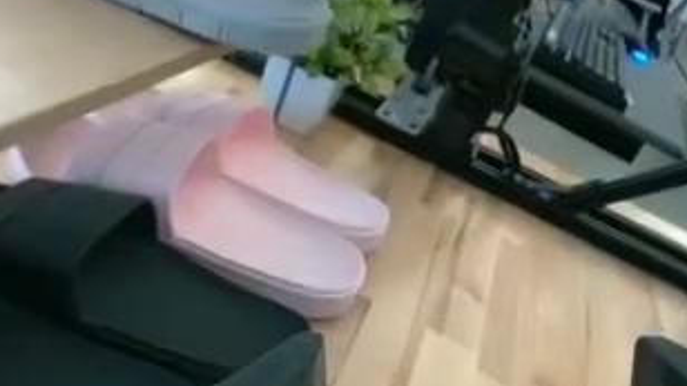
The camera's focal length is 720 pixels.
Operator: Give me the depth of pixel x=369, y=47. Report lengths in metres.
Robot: 0.653 metres
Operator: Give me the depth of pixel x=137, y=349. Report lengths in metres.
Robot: 0.385 metres
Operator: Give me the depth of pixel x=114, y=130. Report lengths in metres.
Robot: 0.500 metres
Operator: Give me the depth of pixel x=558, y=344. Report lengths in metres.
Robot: 0.567 metres
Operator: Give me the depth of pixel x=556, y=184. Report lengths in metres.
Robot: 0.784 metres
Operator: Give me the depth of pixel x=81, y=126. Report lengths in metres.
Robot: 0.508 metres
